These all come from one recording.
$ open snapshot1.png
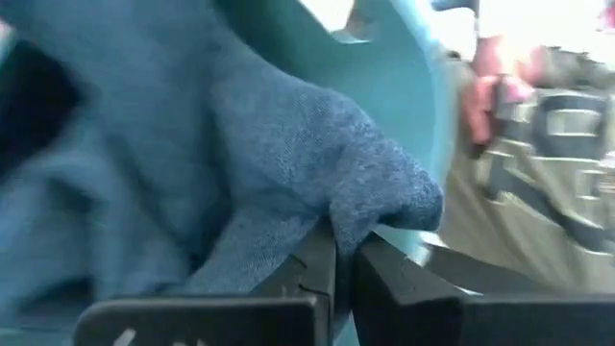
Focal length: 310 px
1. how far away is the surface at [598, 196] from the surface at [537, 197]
9 centimeters
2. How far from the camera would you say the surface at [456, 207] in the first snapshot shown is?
56 centimeters
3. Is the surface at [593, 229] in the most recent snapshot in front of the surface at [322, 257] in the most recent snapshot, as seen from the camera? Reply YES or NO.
NO
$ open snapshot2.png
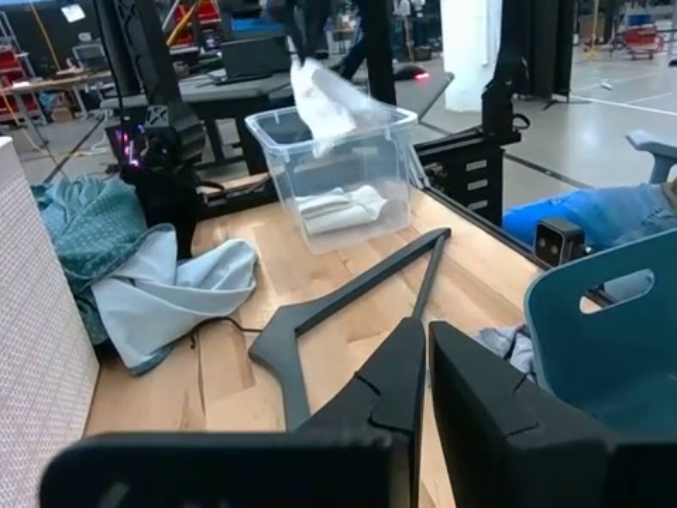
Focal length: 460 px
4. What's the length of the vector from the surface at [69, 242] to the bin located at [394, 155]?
37 centimeters
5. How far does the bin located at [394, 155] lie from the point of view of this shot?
57 centimeters
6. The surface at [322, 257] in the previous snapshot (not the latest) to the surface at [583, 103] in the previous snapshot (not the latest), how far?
66 centimeters
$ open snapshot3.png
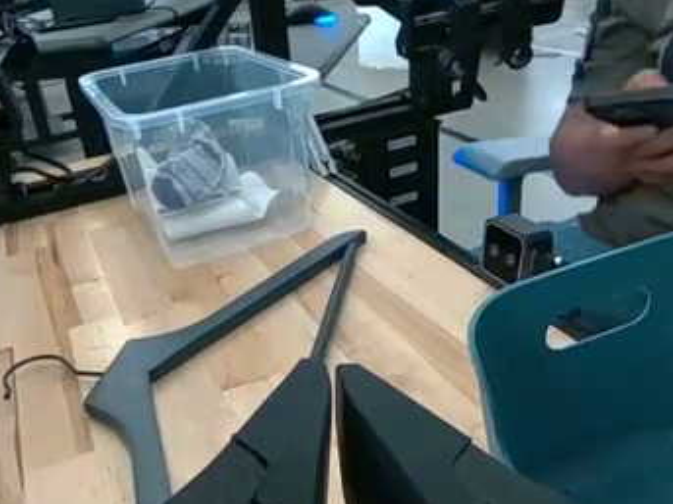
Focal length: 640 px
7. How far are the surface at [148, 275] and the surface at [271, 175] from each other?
15 centimeters
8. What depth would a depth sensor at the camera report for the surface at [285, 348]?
47 centimeters
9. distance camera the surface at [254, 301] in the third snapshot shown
52 centimeters
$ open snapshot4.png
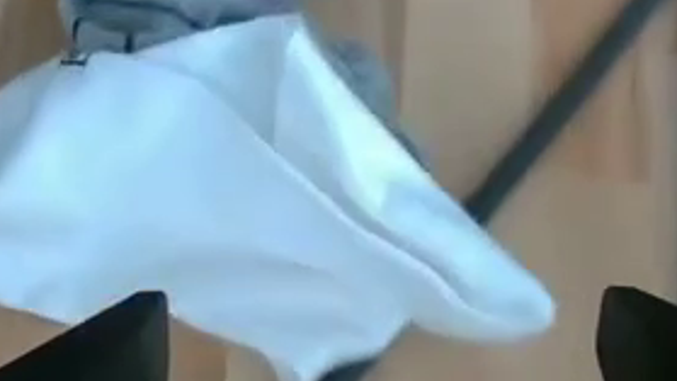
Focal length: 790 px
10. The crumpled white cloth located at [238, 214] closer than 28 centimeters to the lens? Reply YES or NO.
YES
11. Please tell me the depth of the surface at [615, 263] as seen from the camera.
25 centimeters
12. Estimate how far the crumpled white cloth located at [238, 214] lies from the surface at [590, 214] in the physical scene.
12 centimeters
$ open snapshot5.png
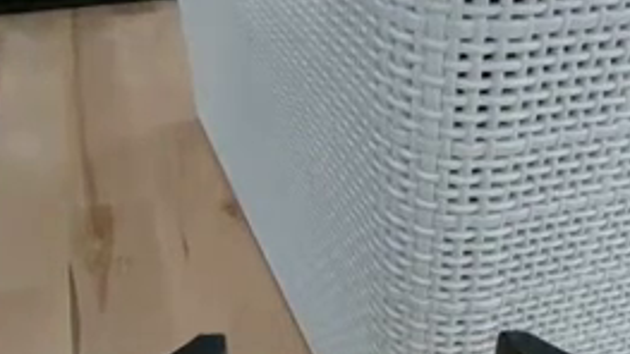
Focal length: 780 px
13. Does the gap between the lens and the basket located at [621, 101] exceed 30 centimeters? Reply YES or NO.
NO
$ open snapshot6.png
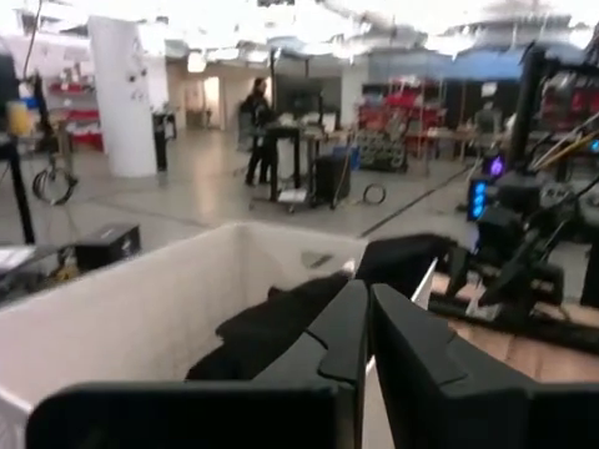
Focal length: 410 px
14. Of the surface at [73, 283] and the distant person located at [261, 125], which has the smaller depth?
The surface at [73, 283]
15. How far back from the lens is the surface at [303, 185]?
440 centimeters
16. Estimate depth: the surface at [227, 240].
56 centimeters
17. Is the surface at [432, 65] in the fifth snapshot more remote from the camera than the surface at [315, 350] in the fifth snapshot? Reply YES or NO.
NO
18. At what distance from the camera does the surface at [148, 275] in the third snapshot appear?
58 centimeters
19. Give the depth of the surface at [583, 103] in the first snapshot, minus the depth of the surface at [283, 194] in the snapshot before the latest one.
22 centimeters
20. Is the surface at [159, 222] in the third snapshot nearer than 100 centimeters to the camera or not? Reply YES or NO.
YES
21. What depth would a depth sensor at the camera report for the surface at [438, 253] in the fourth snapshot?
19 centimeters
